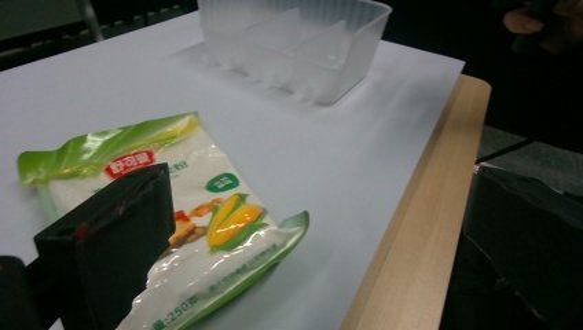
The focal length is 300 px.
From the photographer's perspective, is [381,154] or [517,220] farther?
[381,154]

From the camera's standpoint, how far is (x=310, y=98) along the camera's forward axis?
373 millimetres

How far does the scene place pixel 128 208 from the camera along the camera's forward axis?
0.065 m

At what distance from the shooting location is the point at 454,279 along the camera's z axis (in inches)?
9.23

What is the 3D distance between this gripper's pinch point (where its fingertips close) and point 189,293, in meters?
0.097

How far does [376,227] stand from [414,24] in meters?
0.487

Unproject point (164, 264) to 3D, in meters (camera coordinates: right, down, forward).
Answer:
(-0.070, 0.055, 0.164)

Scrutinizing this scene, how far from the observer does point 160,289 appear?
15.5 centimetres

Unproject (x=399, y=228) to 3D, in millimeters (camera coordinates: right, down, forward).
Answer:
(96, 57, 265)

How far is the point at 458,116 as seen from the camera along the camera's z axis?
1.323ft

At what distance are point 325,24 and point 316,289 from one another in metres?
0.379

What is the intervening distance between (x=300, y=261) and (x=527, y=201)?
0.558 ft

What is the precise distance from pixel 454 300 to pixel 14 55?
2270 mm

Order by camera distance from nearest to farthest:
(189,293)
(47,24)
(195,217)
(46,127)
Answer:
(189,293) → (195,217) → (46,127) → (47,24)

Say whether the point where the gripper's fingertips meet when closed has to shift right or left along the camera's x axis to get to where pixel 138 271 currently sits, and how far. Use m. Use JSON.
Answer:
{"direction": "left", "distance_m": 0.045}

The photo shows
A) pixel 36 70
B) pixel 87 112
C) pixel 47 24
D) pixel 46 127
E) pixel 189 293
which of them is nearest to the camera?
pixel 189 293

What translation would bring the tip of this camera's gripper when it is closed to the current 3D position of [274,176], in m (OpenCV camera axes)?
(-0.026, 0.003, 0.166)

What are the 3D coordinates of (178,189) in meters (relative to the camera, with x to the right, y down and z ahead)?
(-0.084, 0.018, 0.221)

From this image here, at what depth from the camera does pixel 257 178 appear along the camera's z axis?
276 mm

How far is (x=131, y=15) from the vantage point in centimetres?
209.6

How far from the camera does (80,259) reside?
5.3 cm

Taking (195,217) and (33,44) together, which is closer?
(195,217)

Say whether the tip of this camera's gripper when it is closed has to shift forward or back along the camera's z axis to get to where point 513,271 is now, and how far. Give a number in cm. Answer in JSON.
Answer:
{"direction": "back", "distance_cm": 4.3}

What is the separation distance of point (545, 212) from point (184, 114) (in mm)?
296

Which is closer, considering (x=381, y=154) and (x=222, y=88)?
(x=381, y=154)

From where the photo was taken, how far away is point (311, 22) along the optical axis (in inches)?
17.74

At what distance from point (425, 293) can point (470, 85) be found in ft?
1.245
